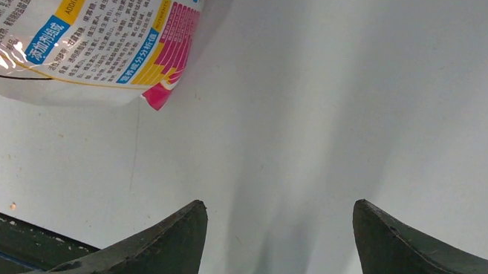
What distance lies between the bag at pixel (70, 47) and the tips of the gripper? 154 mm.
